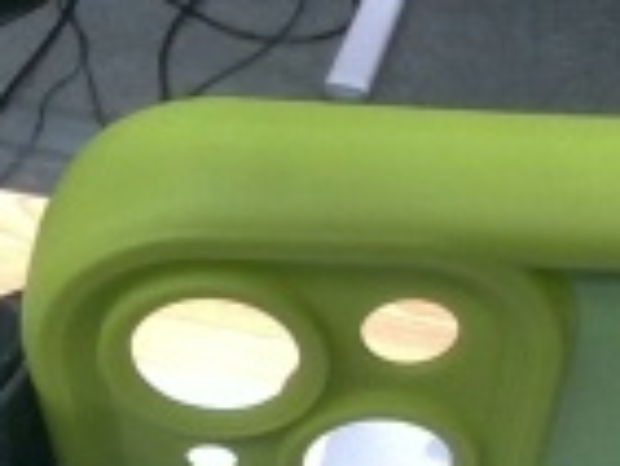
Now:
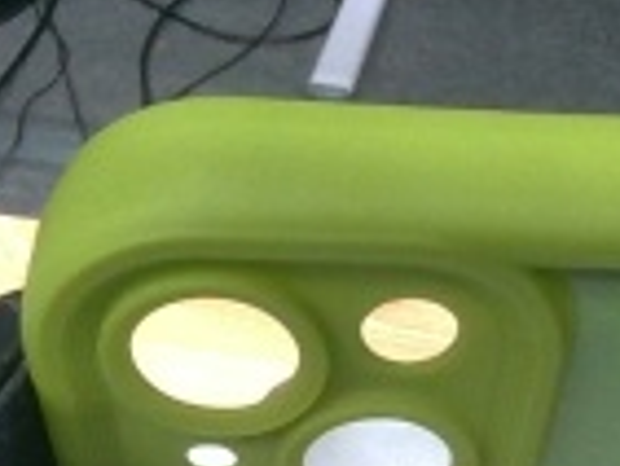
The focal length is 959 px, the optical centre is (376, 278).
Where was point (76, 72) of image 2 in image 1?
[97, 65]
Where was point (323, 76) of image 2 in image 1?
[339, 77]
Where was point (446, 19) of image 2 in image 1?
[462, 25]
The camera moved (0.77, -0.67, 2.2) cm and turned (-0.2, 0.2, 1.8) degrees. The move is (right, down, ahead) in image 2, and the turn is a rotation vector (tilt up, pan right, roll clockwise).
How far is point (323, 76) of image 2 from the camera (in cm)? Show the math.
Match in image 1: (339, 77)
Lens distortion: small
Without the rotation = (339, 77) rotated by (0.2, -0.2, -1.8) degrees = (329, 75)
Parallax in x = 329 - 323 = 6 px, too small to triangulate
Estimated depth ≈ 145.8 cm
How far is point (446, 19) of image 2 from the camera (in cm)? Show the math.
Match in image 1: (462, 25)
Lens distortion: small
Without the rotation = (462, 25) rotated by (0.2, -0.2, -1.8) degrees = (451, 19)
Parallax in x = 451 - 446 = 5 px, too small to triangulate
Estimated depth ≈ 162.1 cm
